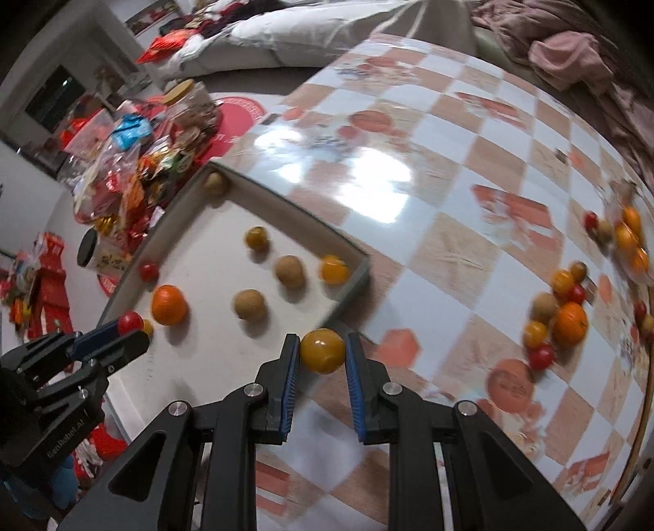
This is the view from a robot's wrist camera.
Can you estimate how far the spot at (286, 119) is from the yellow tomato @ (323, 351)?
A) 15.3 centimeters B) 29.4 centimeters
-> B) 29.4 centimeters
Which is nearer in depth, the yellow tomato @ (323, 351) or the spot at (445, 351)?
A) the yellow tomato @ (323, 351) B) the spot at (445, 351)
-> A) the yellow tomato @ (323, 351)
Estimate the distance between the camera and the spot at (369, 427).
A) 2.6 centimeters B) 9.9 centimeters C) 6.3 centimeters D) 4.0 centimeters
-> C) 6.3 centimeters
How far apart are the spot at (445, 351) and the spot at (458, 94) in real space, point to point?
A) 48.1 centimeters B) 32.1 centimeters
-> B) 32.1 centimeters
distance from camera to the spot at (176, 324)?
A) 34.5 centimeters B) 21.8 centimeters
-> B) 21.8 centimeters
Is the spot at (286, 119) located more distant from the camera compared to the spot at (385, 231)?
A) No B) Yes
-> B) Yes
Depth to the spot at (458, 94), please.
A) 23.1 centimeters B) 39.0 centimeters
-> A) 23.1 centimeters
